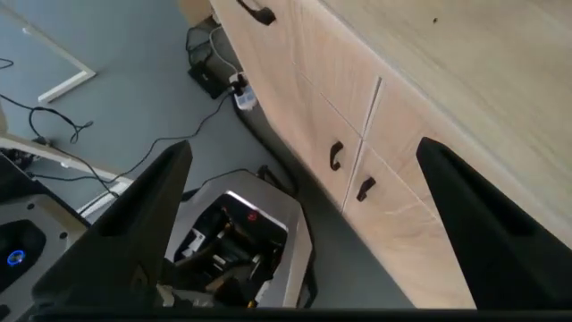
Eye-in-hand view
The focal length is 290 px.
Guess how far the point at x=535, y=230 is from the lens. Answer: Approx. 0.075 m
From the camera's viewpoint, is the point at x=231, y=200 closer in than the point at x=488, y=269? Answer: No
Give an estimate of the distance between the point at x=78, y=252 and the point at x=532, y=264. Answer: Approx. 0.106 m
